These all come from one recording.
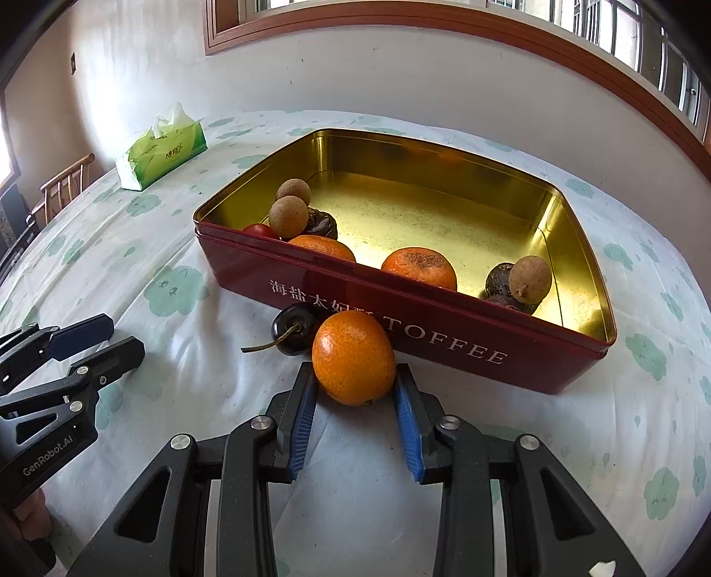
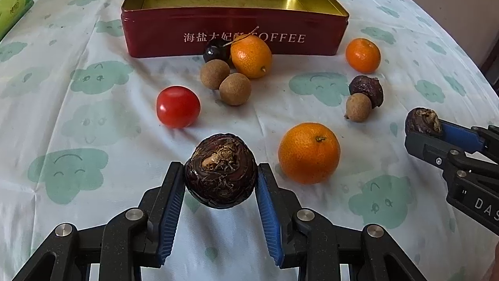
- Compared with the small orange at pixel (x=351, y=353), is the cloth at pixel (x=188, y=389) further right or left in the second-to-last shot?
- Left.
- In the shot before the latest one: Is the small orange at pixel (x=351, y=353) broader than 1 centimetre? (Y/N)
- Y.
